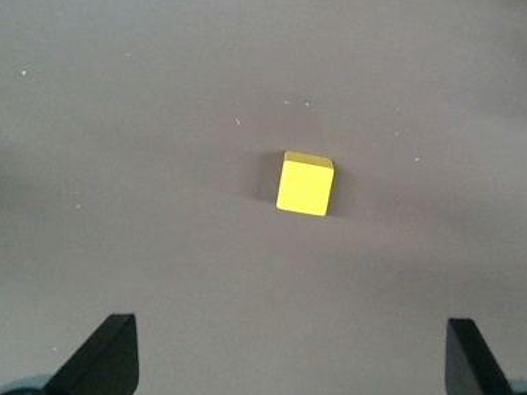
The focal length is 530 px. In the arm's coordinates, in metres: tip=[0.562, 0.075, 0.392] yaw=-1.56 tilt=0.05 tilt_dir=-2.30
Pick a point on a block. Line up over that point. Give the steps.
Block: at (308, 175)
Spot straight below the gripper: (302, 139)
Error right in the picture ≈ 0.005 m
Error up in the picture ≈ -0.029 m
Picture right, in the arm's axes = (cos(yaw), sin(yaw)) = (cos(-1.56), sin(-1.56)) = (0.011, -1.000)
Picture up, in the arm's axes = (-sin(yaw), cos(yaw)) = (1.000, 0.011)
Move = error right · picture right + error up · picture up = 0.005 · (0.011, -1.000) + (-0.029) · (1.000, 0.011) = (-0.029, -0.005) m
New position = tip + move = (0.562, 0.075) + (-0.029, -0.005) = (0.533, 0.070) m
Distance to move = √((-0.029)² + (-0.005)²) = 0.029 m
Lined up before moving (within 0.02 m)? 0.029 ≥ 0.02, so no
